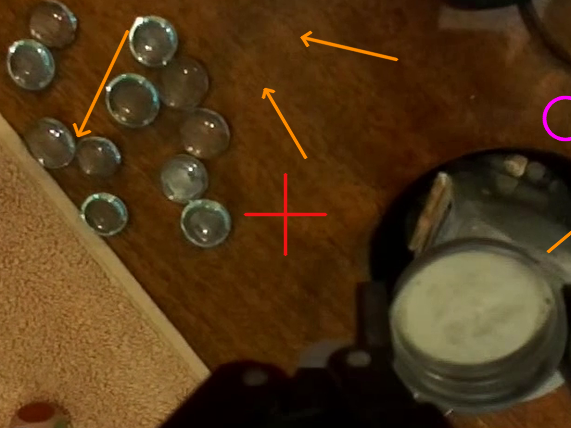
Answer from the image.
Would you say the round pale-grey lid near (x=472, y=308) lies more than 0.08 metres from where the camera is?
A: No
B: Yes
B
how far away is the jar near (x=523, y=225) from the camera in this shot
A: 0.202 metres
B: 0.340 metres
A
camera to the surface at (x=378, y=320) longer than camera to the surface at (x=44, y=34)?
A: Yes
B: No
B
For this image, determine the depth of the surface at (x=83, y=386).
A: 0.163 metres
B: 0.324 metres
B
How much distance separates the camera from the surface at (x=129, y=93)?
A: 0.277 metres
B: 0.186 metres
A
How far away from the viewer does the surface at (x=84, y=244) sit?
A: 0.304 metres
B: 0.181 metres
A
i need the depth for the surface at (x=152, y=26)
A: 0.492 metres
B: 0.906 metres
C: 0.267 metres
C
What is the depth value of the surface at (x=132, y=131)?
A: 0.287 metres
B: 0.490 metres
A
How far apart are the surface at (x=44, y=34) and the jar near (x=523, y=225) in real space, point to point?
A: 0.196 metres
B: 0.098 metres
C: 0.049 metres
A
